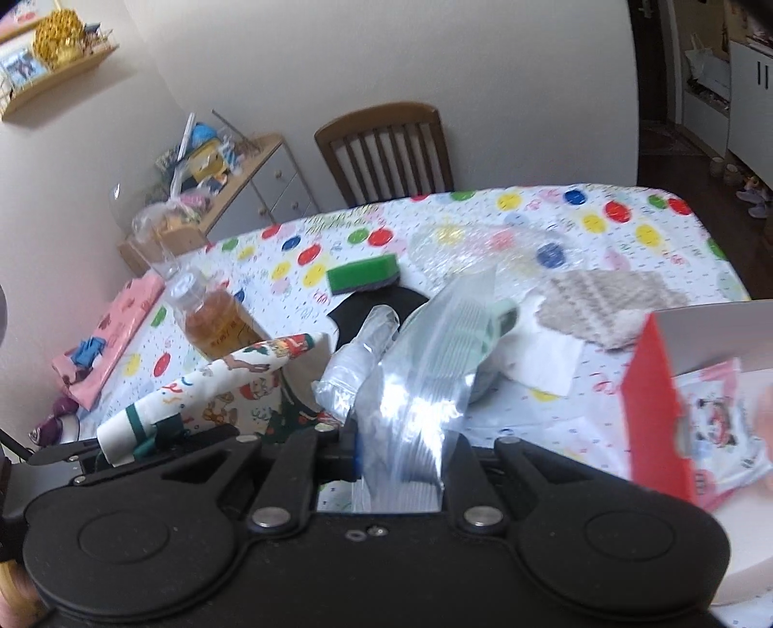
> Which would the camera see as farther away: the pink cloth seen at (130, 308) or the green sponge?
pink cloth
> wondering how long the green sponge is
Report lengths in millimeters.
80
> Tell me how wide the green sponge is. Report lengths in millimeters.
33
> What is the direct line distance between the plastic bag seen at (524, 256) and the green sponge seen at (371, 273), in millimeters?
197
